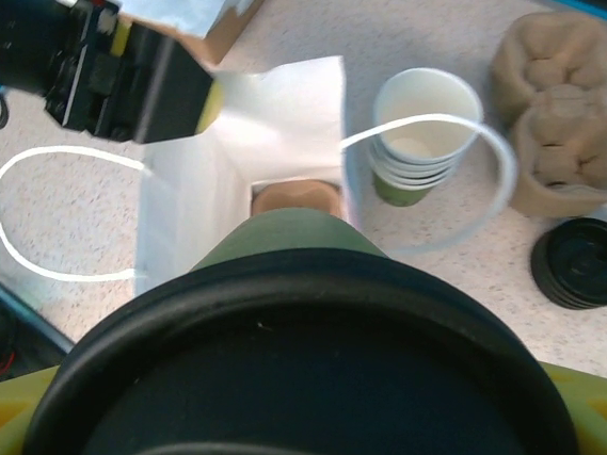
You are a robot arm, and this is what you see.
Depth to pixel (448, 379), please. A rough figure will do. Depth: 61 mm.
Which of pixel (328, 45) and the brown pulp carrier seen at (292, 194) is at the front, depth-wise? It looks like the brown pulp carrier seen at (292, 194) is nearer.
Give me the range from the camera to pixel (287, 132). A rough figure will do. Looks like 347 mm.
Camera-to-pixel (162, 221) range? A rough figure will do. I'd say 274 mm.
What's the range from the camera to pixel (265, 269)? A rough figure will do. Its depth is about 61 mm.
Pixel (125, 116) is how far from the camera? A rough figure will do. Depth: 224 mm.
